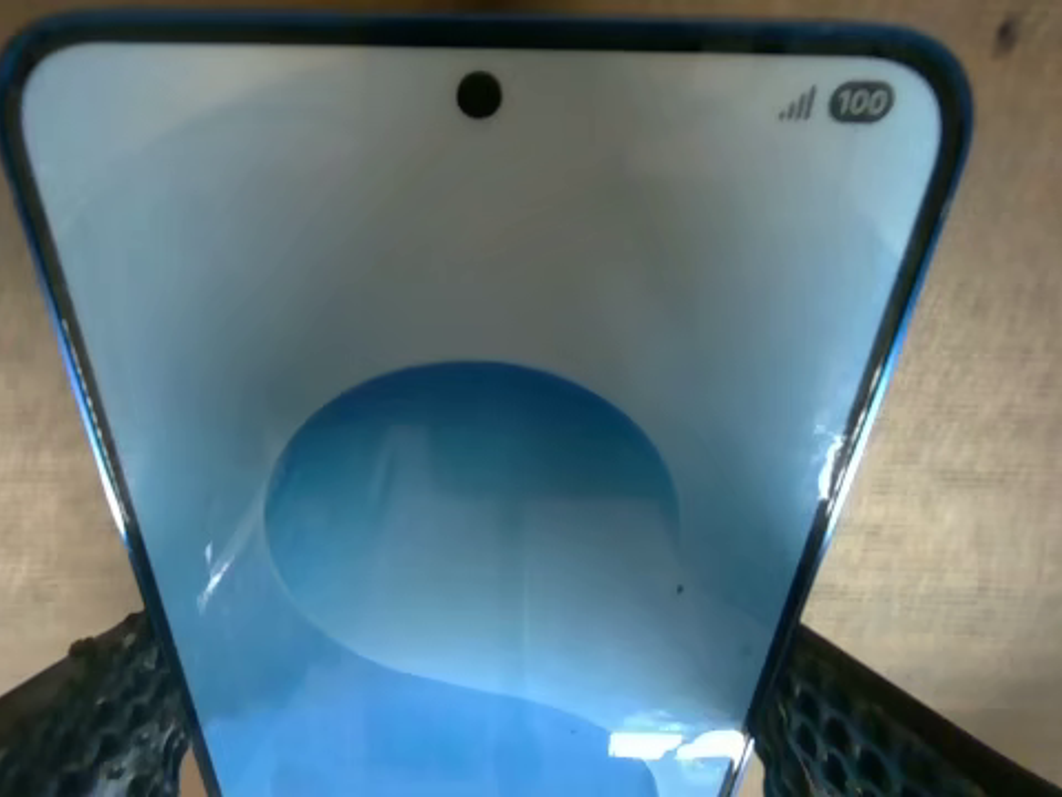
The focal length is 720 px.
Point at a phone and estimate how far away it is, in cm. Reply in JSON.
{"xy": [479, 266], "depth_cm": 6.2}
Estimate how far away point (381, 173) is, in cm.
5.8
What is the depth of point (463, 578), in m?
0.078
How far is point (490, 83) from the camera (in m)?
0.055
